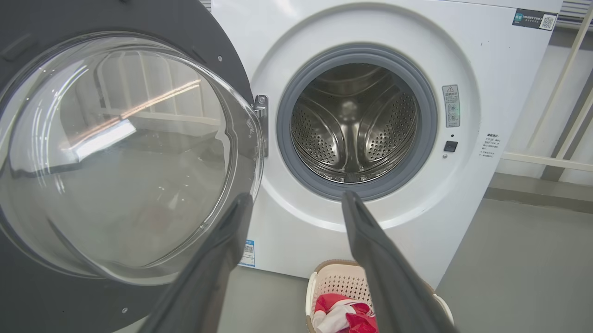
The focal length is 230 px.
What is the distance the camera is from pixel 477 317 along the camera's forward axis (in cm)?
63.3

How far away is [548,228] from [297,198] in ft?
4.406

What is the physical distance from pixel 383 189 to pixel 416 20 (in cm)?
34.8

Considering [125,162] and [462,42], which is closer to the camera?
[125,162]

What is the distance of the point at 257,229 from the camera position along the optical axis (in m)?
0.641

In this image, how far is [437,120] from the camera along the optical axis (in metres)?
0.462

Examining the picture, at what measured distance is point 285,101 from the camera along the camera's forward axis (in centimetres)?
49.4

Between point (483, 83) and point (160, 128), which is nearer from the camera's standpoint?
point (160, 128)

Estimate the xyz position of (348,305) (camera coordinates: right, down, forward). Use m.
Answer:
(0.123, 0.317, 0.556)

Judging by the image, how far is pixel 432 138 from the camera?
0.474 meters

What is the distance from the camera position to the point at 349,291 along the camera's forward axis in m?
0.636

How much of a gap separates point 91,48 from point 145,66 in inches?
2.01

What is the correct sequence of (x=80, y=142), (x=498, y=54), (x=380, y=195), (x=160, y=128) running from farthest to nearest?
1. (x=380, y=195)
2. (x=498, y=54)
3. (x=160, y=128)
4. (x=80, y=142)

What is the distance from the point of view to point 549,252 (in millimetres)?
903

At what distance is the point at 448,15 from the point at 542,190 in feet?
5.124

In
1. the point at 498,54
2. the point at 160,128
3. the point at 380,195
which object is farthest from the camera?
the point at 380,195

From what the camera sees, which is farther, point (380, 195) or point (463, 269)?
point (463, 269)

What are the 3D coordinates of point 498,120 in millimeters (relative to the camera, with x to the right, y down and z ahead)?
(386, -114, 422)

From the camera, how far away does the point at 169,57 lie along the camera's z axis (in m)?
0.266

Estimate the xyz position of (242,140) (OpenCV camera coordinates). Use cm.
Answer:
(-10.0, -6.8, 39.7)

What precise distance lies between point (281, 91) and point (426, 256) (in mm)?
552

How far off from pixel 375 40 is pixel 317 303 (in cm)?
63.7

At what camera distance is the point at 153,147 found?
0.284 metres
